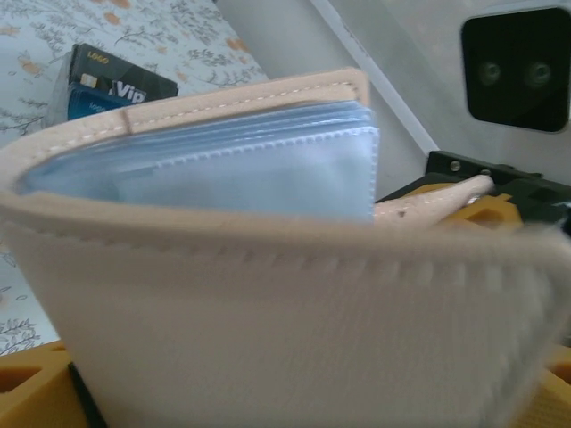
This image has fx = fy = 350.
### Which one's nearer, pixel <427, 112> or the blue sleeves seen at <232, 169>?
blue sleeves seen at <232, 169>

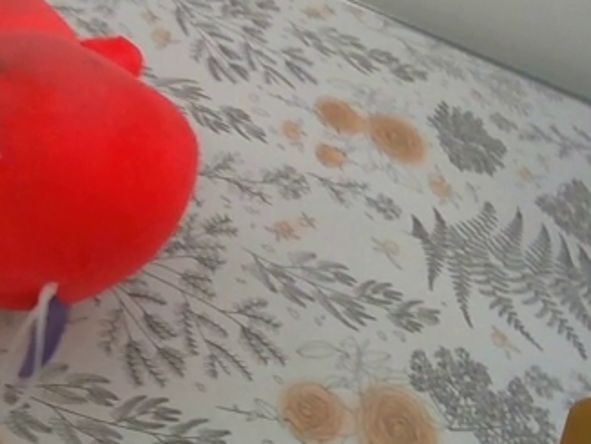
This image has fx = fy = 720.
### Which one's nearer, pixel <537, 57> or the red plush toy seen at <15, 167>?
red plush toy seen at <15, 167>

